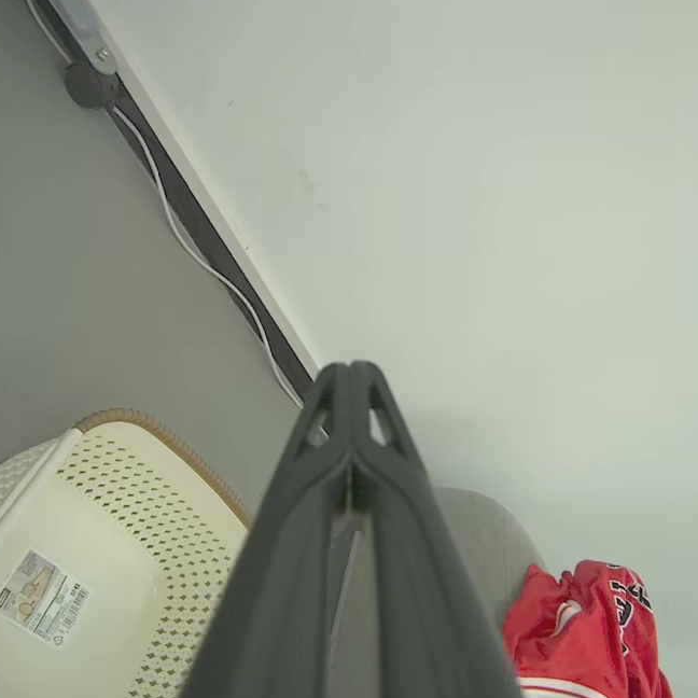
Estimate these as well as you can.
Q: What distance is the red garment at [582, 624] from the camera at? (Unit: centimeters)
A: 53.4 cm
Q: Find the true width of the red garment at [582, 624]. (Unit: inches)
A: 6.3 in
